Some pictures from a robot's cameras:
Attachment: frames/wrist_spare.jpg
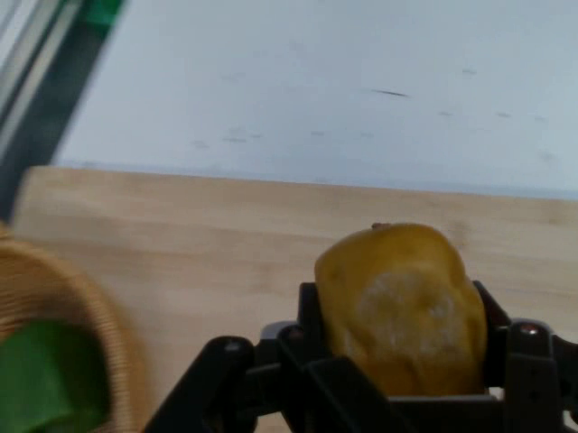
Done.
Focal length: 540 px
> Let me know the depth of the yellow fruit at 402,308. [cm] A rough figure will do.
14
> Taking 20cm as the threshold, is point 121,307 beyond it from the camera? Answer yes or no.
Yes
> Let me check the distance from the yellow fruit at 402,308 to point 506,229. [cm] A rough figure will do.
30
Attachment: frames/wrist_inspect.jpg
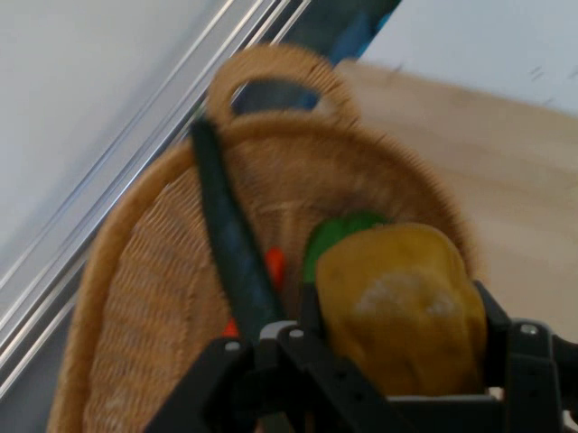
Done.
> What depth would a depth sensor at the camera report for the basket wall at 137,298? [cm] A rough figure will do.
41
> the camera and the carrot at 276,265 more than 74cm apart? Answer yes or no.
No
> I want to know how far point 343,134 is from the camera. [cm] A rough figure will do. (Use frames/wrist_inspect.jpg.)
38
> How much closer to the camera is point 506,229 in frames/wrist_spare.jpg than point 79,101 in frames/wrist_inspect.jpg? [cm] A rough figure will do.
7
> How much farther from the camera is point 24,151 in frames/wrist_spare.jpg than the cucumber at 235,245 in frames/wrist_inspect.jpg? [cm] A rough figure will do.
16
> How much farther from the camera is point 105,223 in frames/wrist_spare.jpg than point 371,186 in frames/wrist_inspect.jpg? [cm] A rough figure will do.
7
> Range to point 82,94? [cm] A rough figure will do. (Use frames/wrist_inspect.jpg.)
48
